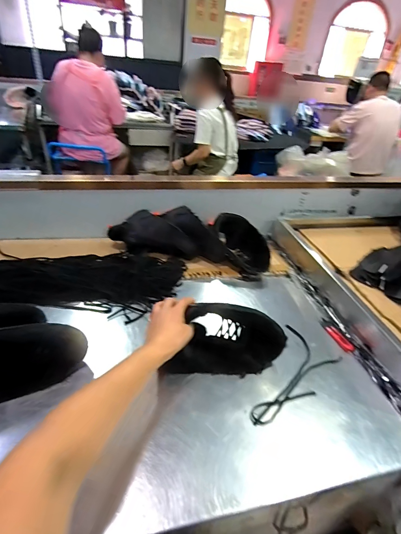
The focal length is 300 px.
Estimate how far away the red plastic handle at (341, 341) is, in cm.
65.1
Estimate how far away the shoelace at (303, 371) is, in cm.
56.2
